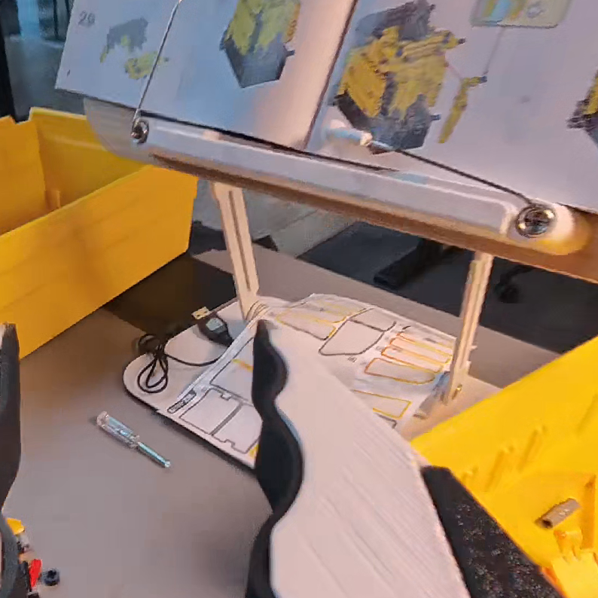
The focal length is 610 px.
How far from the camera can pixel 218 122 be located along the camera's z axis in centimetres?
30.8

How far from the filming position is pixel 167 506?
0.310 m

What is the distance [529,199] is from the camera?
24.8cm

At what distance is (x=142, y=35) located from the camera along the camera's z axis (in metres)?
0.344

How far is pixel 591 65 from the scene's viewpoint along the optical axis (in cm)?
24.9

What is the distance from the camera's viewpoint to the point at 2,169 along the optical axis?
57.4 cm

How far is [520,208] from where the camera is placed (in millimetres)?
250

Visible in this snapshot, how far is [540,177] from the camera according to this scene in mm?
254
